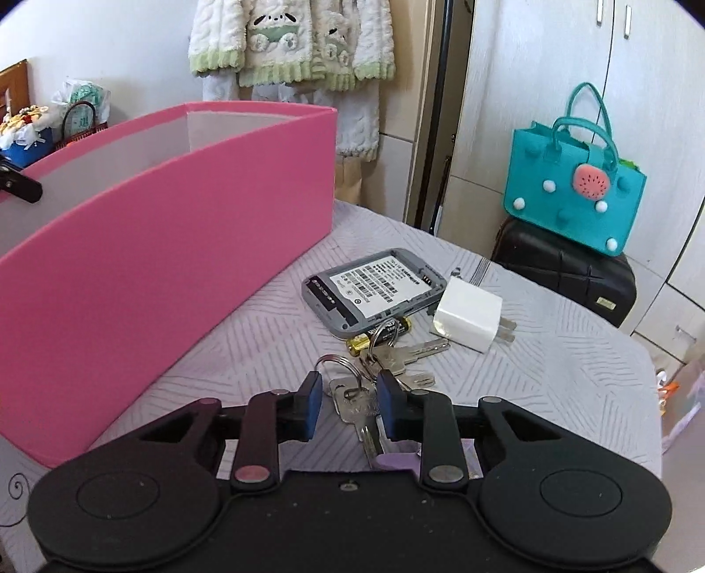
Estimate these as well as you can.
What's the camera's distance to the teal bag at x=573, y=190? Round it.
0.52 meters
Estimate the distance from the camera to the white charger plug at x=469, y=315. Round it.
0.19 meters
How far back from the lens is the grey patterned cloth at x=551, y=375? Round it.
0.19 meters
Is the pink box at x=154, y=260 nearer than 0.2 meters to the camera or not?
Yes
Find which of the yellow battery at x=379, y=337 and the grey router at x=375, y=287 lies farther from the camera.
The grey router
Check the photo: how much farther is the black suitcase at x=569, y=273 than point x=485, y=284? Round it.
0.32 meters
